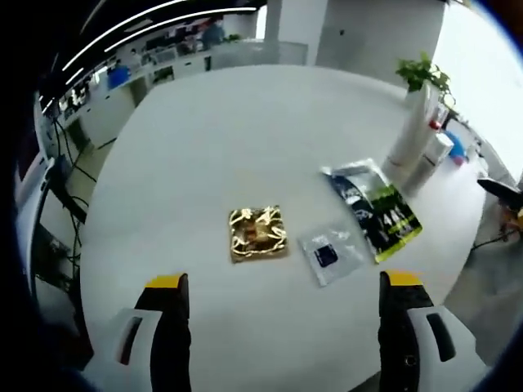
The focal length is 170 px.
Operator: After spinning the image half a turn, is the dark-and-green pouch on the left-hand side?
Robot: yes
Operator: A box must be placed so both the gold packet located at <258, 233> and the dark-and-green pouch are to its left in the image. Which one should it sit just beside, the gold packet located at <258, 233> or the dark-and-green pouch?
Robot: the dark-and-green pouch
